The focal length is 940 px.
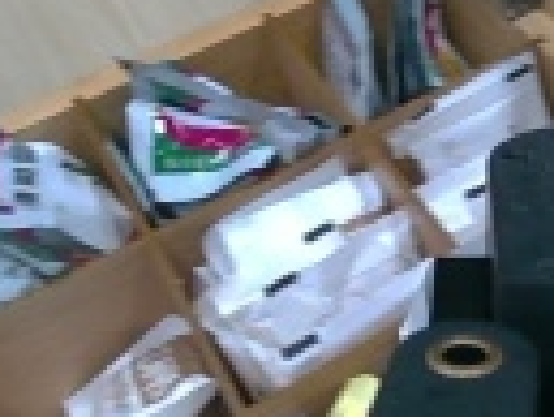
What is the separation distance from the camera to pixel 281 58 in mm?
334

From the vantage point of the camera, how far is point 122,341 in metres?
0.30

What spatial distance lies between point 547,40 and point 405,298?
0.11 metres

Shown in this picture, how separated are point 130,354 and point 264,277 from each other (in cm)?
5.1

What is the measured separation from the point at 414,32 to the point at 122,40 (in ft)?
0.66

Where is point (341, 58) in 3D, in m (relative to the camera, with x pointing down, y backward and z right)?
(-0.051, -0.318, 0.022)

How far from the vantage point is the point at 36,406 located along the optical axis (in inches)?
12.16

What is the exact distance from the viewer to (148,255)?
0.934 ft

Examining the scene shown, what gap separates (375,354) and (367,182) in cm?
6.8

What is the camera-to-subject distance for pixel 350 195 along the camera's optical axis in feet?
0.96

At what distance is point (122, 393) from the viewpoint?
0.28m

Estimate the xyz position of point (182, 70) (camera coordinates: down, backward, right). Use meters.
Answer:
(-0.046, -0.322, -0.030)

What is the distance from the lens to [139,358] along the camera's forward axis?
29.3 centimetres

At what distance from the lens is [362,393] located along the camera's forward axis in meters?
0.24

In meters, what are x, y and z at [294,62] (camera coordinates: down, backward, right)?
(-0.050, -0.322, 0.007)

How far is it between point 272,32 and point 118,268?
102 mm

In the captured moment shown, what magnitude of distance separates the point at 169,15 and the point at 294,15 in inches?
5.94

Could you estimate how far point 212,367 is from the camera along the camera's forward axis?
250 mm
